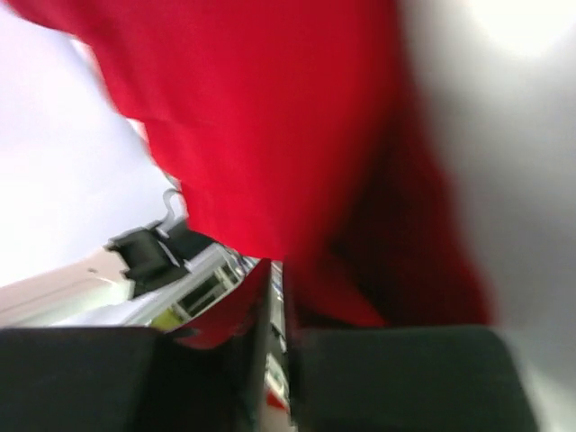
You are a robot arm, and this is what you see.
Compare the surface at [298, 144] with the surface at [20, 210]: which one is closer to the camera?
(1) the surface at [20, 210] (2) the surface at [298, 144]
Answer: (2)
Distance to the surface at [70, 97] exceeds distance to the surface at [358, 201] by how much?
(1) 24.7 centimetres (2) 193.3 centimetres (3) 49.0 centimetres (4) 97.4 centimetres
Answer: (3)
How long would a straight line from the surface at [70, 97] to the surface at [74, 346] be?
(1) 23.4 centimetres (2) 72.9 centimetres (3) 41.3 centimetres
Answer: (2)
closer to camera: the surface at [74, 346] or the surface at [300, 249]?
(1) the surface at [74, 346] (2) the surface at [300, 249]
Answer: (1)
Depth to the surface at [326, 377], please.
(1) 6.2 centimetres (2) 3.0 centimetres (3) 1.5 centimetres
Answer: (2)
